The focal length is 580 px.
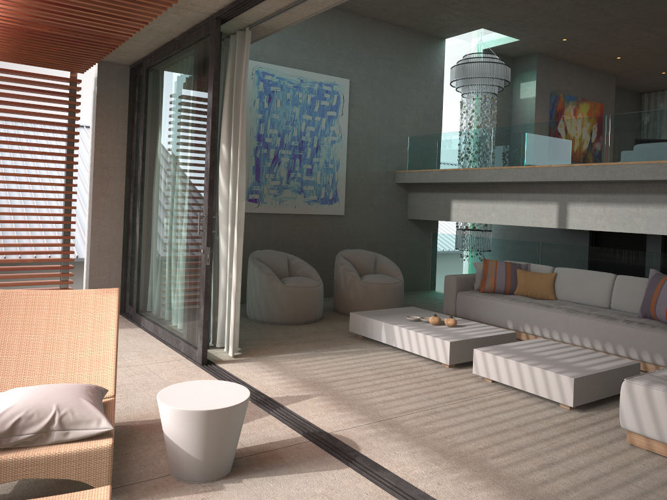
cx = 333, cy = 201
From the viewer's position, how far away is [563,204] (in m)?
7.13

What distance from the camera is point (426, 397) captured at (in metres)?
4.22

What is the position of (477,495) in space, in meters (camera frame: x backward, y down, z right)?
(-2.79, 1.43, 0.70)

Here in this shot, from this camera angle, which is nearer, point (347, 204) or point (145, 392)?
point (145, 392)

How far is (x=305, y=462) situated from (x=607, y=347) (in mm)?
3504

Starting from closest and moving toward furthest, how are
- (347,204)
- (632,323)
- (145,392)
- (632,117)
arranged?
1. (145,392)
2. (632,323)
3. (632,117)
4. (347,204)

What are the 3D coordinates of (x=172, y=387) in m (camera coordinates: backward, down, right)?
(-3.08, 0.99, -0.86)

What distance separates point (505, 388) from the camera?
4507 millimetres

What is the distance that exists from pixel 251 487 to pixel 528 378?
2354 mm

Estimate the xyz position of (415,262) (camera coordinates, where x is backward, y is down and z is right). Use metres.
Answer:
(-9.56, 1.00, 1.36)

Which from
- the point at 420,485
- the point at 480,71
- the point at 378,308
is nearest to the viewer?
the point at 420,485

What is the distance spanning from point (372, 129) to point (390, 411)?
5704mm

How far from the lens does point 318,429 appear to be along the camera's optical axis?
3.55 m

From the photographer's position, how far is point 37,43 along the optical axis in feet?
17.5

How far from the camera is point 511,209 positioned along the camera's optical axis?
7761mm

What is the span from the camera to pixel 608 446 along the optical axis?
136 inches

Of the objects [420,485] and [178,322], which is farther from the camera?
[178,322]

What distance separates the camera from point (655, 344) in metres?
5.00

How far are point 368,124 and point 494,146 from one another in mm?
1995

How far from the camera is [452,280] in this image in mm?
6973

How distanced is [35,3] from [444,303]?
5293 mm

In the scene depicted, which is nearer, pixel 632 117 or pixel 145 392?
pixel 145 392

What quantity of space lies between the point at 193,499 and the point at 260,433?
0.83 m
